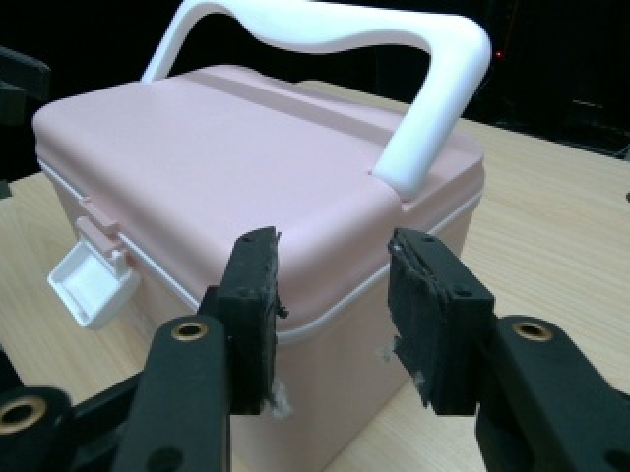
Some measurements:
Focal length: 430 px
What is the distance between the camera and pixel (367, 333) in centimeters? 18.2
Compute the norm of the vector from pixel (485, 427) to pixel (613, 30). In centimeters, please. 229.2
Okay, pixel (485, 427) versus pixel (408, 81): which one's closer to the camera? pixel (485, 427)
